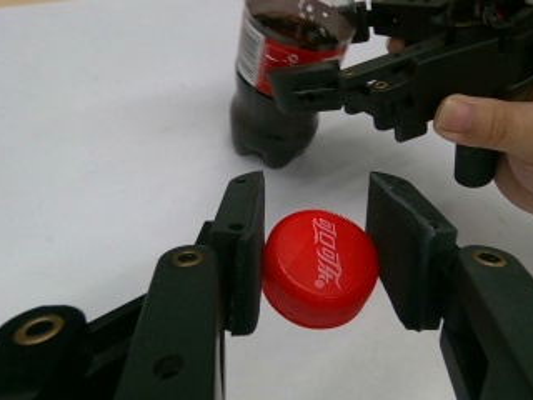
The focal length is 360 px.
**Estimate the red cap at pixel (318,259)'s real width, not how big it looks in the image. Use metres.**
0.029

